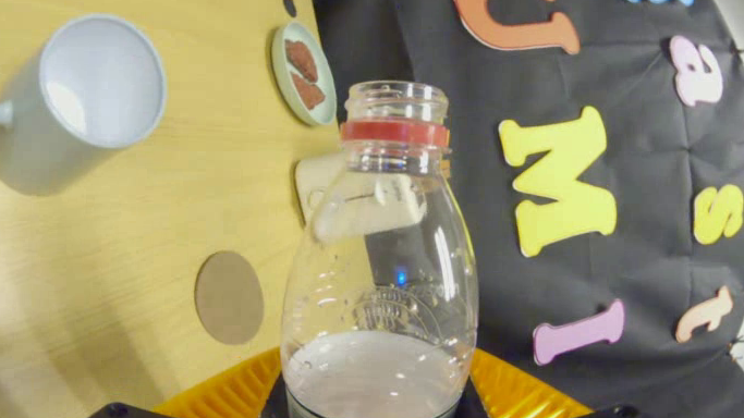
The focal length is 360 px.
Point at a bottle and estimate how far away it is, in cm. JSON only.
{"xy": [379, 316], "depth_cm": 8.8}
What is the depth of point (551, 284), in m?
0.804
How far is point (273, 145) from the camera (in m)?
0.453
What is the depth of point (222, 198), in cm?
33.3
